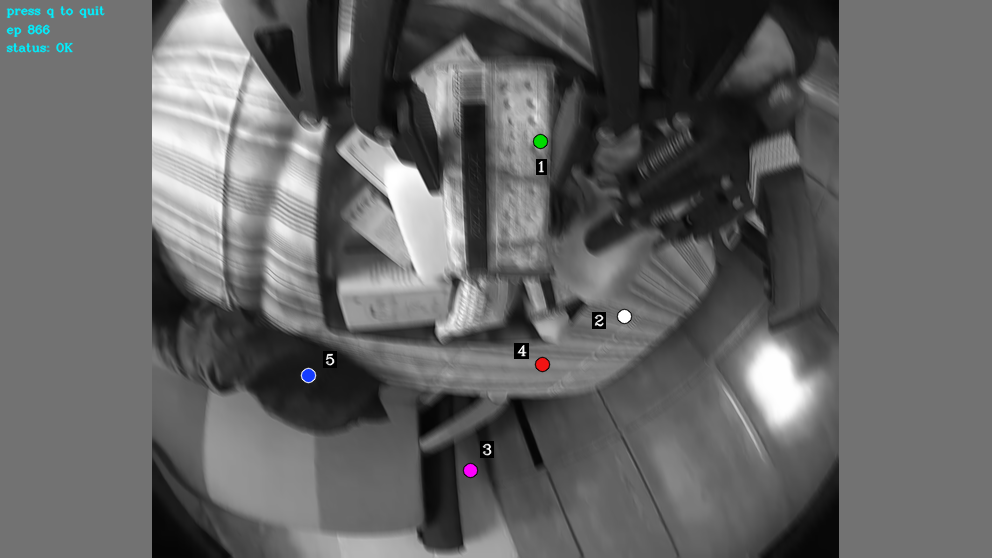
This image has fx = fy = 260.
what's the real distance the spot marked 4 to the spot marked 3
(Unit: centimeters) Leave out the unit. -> 101.9
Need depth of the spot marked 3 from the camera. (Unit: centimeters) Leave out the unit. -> 98.7
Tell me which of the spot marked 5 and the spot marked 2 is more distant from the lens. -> spot marked 2
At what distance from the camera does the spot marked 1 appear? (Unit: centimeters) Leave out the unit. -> 10.2
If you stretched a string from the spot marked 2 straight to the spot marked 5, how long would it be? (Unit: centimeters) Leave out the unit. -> 52.9
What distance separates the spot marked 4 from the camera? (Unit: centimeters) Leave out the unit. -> 47.2
